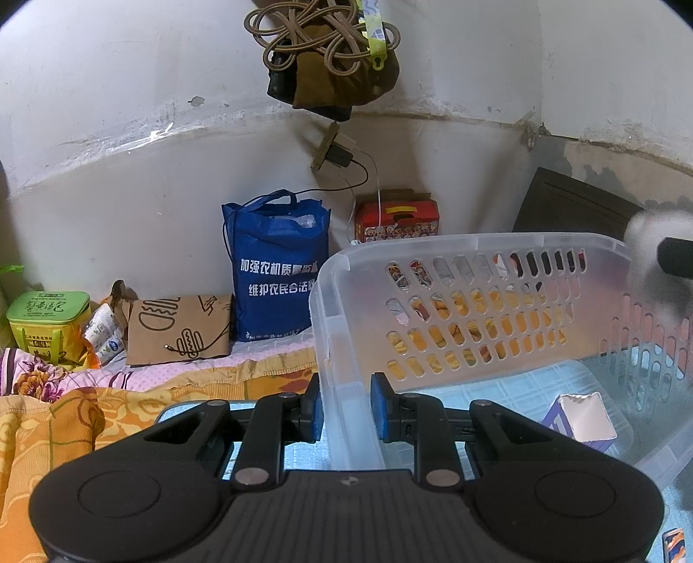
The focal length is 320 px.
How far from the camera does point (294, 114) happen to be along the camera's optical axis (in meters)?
0.718

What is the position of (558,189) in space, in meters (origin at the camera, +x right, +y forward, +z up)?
(0.773, 0.940, 0.439)

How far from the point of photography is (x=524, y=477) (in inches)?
2.13

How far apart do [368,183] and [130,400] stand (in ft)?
2.748

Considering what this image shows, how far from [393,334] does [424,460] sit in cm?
16.8

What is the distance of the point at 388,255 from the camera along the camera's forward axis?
0.207 metres

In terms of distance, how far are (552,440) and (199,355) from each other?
83.1 centimetres

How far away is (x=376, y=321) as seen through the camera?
221 millimetres

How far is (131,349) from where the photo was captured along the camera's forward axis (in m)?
0.731

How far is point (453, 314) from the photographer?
231 mm

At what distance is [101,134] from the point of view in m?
0.547

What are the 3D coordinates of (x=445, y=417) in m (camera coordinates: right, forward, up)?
(0.028, 0.085, -0.030)

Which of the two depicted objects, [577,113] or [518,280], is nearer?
[518,280]

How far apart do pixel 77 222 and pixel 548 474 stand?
100.3cm

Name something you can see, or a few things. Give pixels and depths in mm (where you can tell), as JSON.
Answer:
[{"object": "green tin", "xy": [48, 312]}, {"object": "blue tote bag", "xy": [277, 269], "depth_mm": 760}]

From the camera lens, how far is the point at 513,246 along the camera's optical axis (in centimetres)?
21.6

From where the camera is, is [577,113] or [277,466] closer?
[277,466]

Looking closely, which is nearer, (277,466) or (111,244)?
(277,466)
